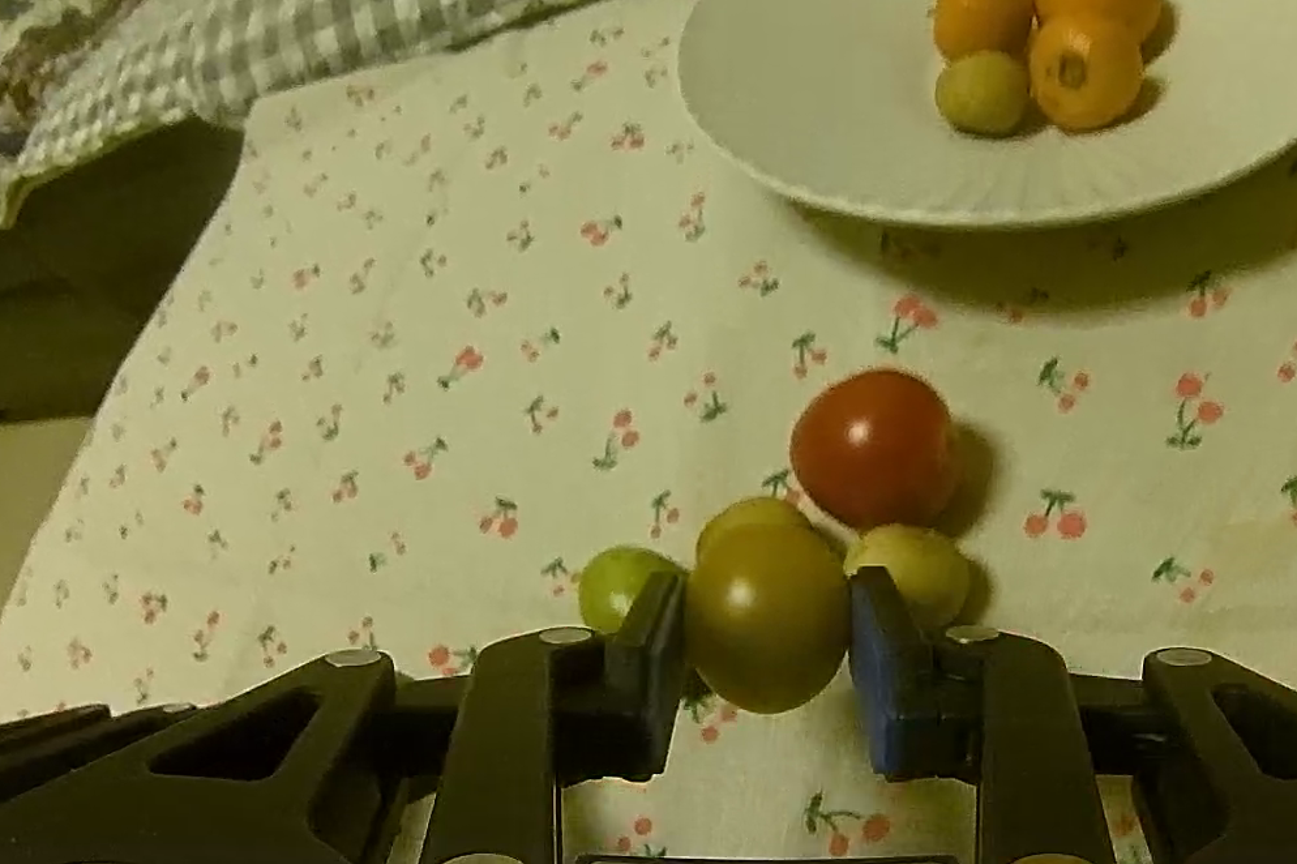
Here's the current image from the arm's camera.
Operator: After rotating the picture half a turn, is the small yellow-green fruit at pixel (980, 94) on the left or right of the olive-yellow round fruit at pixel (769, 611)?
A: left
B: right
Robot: A
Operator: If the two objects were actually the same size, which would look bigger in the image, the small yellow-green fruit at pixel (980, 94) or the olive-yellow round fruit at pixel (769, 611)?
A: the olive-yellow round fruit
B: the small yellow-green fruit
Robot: A
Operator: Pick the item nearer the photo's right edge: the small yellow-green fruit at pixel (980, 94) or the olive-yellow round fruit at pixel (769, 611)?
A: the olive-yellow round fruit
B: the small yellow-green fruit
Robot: B
